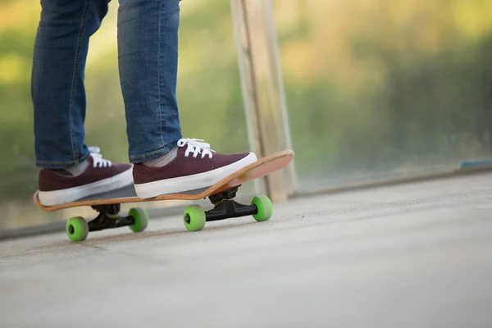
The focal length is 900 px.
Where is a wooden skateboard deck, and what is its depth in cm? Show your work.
Pixel: (190, 194)
Endpoints: (38, 207), (291, 160)
Size in the image = √((291 − 38)² + (207 − 160)²) = 257 px
True size ≈ 54.2 cm
Distance from the camera = focal length × true size ÷ size in the image = 900 × 54.2 ÷ 257 = 189.8 cm
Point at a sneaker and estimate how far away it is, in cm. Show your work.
Pixel: (189, 170)
Endpoints: (134, 183), (252, 153)
Size in the image = √((252 − 134)² + (183 − 153)²) = 122 px
True size ≈ 25.5 cm
Distance from the camera = focal length × true size ÷ size in the image = 900 × 25.5 ÷ 122 = 188.1 cm
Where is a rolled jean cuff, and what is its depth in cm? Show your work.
Pixel: (61, 162)
Endpoints: (36, 166), (88, 157)
Size in the image = √((88 − 36)² + (166 − 157)²) = 53 px
True size ≈ 12.0 cm
Distance from the camera = focal length × true size ÷ size in the image = 900 × 12.0 ÷ 53 = 203.8 cm
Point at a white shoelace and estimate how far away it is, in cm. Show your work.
Pixel: (196, 148)
Endpoints: (178, 142), (214, 152)
Size in the image = √((214 − 178)² + (152 − 142)²) = 37 px
True size ≈ 8.0 cm
Distance from the camera = focal length × true size ÷ size in the image = 900 × 8.0 ÷ 37 = 194.6 cm
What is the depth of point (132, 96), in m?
1.854
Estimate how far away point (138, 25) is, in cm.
183.4
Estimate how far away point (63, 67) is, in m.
2.050
